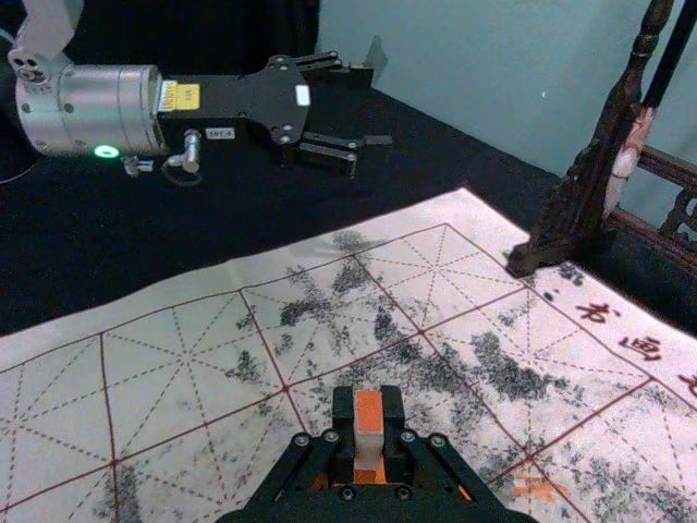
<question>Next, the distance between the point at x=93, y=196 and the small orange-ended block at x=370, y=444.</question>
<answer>42.4 cm</answer>
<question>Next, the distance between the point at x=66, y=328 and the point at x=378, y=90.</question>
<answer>56.8 cm</answer>
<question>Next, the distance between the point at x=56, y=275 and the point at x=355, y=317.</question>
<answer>24.8 cm</answer>
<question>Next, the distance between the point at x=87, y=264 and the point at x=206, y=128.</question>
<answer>17.8 cm</answer>
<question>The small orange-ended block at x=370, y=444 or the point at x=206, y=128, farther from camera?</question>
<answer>The point at x=206, y=128</answer>
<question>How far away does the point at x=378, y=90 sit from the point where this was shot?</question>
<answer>69.4 cm</answer>
